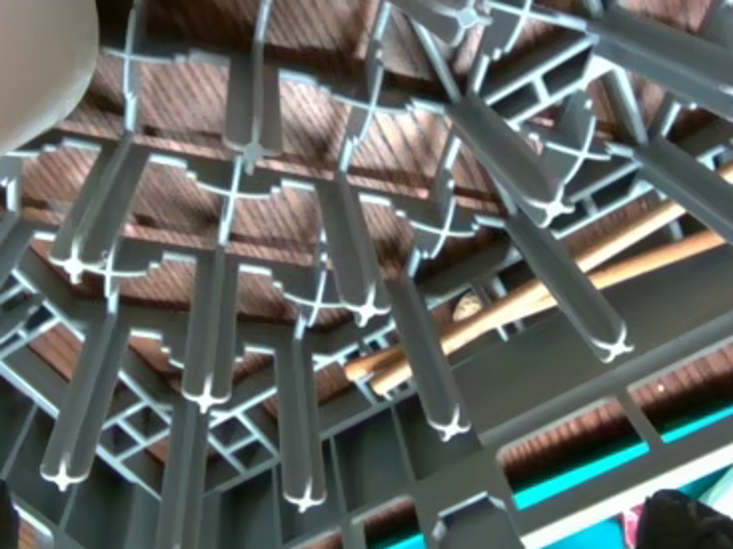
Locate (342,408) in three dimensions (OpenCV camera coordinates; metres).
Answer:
(-0.011, 0.062, 0.298)

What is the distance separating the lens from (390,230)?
265 millimetres

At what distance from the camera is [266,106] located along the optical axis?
0.164m

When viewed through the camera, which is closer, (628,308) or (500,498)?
(500,498)

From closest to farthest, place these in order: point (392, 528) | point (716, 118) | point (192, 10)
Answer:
point (192, 10), point (716, 118), point (392, 528)

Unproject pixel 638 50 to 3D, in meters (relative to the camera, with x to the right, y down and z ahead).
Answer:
(0.077, -0.064, 0.190)

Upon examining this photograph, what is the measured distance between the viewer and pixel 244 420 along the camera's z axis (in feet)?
0.924

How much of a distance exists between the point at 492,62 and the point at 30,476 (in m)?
0.230

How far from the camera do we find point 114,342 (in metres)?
0.242

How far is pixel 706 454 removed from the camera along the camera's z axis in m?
0.207

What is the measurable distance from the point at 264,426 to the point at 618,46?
203 mm

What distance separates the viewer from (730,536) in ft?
0.257

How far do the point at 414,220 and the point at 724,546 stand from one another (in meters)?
0.161

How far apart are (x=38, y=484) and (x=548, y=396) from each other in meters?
0.199

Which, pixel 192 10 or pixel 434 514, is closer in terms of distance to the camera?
pixel 192 10

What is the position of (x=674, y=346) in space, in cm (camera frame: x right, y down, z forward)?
(11.0, 2.6, 23.9)

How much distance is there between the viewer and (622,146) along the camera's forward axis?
241mm

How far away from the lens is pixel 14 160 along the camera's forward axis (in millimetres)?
204

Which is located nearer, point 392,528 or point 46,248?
point 46,248

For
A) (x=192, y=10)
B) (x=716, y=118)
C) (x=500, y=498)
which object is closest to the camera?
(x=192, y=10)

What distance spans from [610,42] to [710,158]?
2.88 inches

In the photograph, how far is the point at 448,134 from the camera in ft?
0.779

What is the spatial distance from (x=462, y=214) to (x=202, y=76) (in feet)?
0.345
